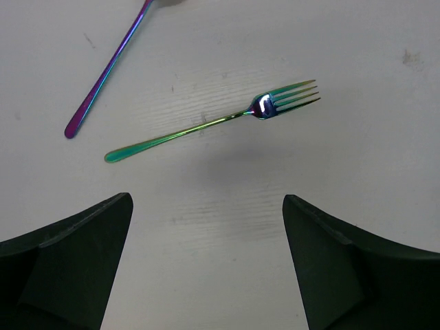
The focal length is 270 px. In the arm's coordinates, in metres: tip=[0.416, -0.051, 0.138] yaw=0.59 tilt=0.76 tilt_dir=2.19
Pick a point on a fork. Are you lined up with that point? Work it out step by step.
Fork: at (212, 123)
Spot straight below the gripper: (215, 172)
Error right in the picture: about -0.004 m
Error up in the picture: about 0.048 m
Picture right, in the arm's axes = (cos(yaw), sin(yaw)) = (cos(0.59), sin(0.59)) = (0.831, 0.556)
Picture up, in the arm's axes = (-sin(yaw), cos(yaw)) = (-0.556, 0.831)
Move = error right * picture right + error up * picture up = -0.004 * (0.831, 0.556) + 0.048 * (-0.556, 0.831) = (-0.030, 0.038) m
Goal = tip + move = (0.416, -0.051) + (-0.030, 0.038) = (0.386, -0.013) m
Length of the move = sqrt((-0.030)^2 + 0.038^2) = 0.048 m
Lined up (within 0.02 m)? 0.048 >= 0.02, so no
